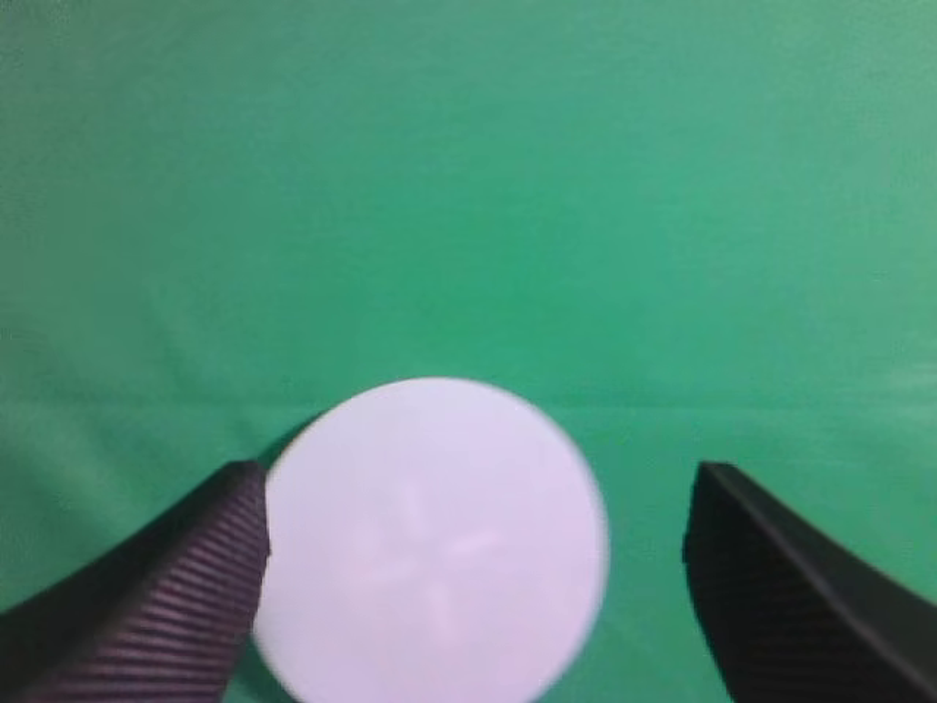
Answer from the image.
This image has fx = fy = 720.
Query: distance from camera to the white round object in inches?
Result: approximately 9.6 in
